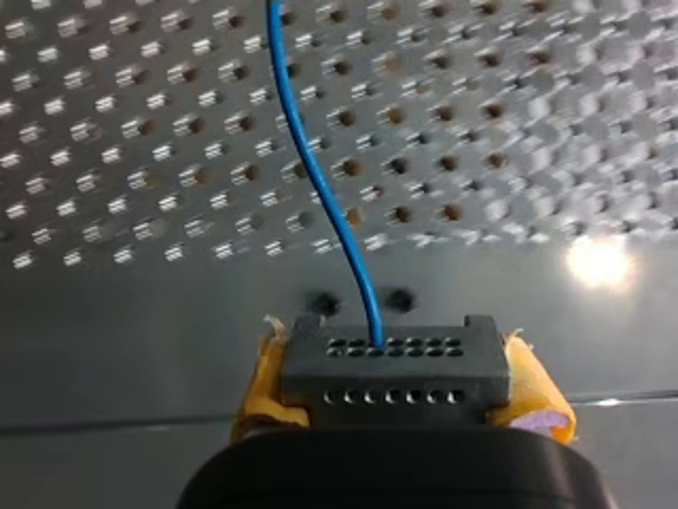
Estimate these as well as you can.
Which is farther away in this picture, the black connector at pixel x=395, y=367 or the surface at x=202, y=213?
=> The surface at x=202, y=213
Quick one: depth of the surface at x=579, y=37? I need it in centimeters. Roughly is fine. Say it as you would aloud.
=> Twenty-five centimetres
Measure how far the surface at x=242, y=149 and the black connector at pixel x=395, y=367 are from each other. I need it in centimeters. Roughly is fine. Say it as you would aloud.
=> Sixteen centimetres
How far into the scene is the surface at x=242, y=149, counting from the camera? I need it in centimeters. Roughly is fine. Say it as you would aloud.
=> Twenty-six centimetres
